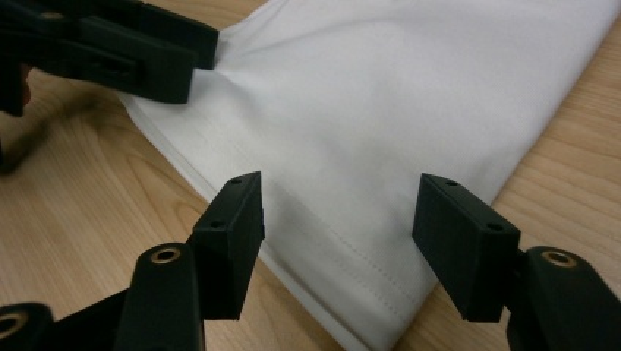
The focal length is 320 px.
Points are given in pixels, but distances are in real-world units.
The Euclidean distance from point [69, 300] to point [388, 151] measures 14.5 cm.
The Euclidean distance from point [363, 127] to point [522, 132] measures 6.2 cm.
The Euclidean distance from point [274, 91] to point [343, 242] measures 8.2 cm.
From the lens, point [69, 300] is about 13.5 cm away.
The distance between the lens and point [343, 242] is 9.5 cm.
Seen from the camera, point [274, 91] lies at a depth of 14.6 cm.
